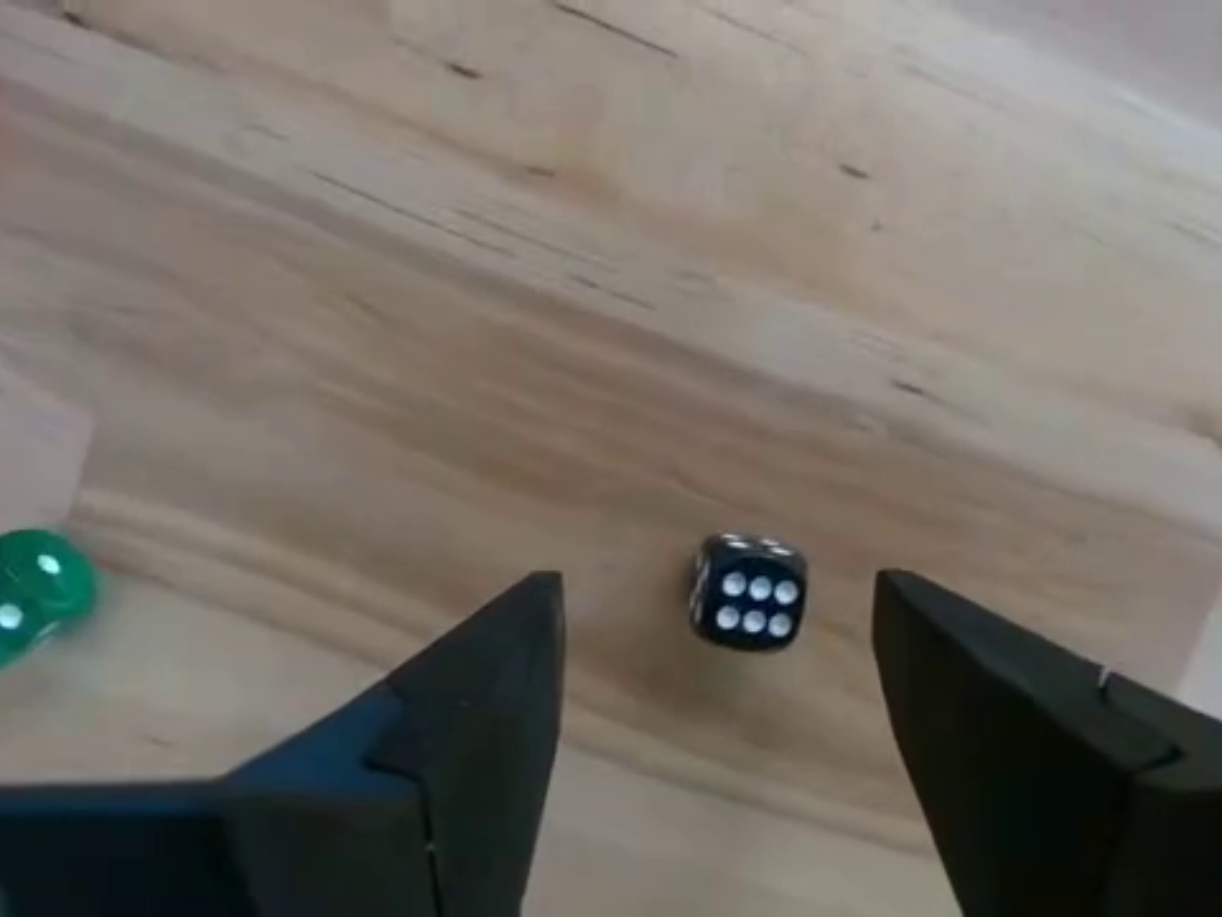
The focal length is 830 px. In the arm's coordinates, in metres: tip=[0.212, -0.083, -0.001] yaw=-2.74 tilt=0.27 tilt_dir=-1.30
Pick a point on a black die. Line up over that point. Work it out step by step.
Black die: pixel (749, 592)
Spot straight below the gripper: (730, 592)
Gap right in the picture: about 0.002 m
Gap up in the picture: about 0.000 m
Picture right, in the arm's axes = (cos(yaw), sin(yaw)) = (cos(-2.74), sin(-2.74)) = (-0.920, -0.391)
Picture up, in the arm's axes = (-sin(yaw), cos(yaw)) = (0.391, -0.920)
Move = gap right * picture right + gap up * picture up = 0.002 * (-0.920, -0.391) + 0.000 * (0.391, -0.920) = (-0.002, -0.001) m
Goal = tip + move = (0.212, -0.083) + (-0.002, -0.001) = (0.210, -0.084) m
Distance to move = sqrt((-0.002)^2 + (-0.001)^2) = 0.002 m
Lined up before moving (within 0.02 m)? 0.002 < 0.02, so yes
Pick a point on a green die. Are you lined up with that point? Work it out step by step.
Green die: pixel (1, 602)
Spot straight below the gripper: (730, 592)
Gap right in the picture: about -0.094 m
Gap up in the picture: about 0.001 m
Picture right, in the arm's axes = (cos(yaw), sin(yaw)) = (cos(-2.74), sin(-2.74)) = (-0.920, -0.391)
Picture up, in the arm's axes = (-sin(yaw), cos(yaw)) = (0.391, -0.920)
Move = gap right * picture right + gap up * picture up = -0.094 * (-0.920, -0.391) + 0.001 * (0.391, -0.920) = (0.087, 0.036) m
Goal = tip + move = (0.212, -0.083) + (0.087, 0.036) = (0.299, -0.047) m
Distance to move = sqrt(0.087^2 + 0.036^2) = 0.094 m
Lined up (within 0.02 m)? 0.094 >= 0.02, so no
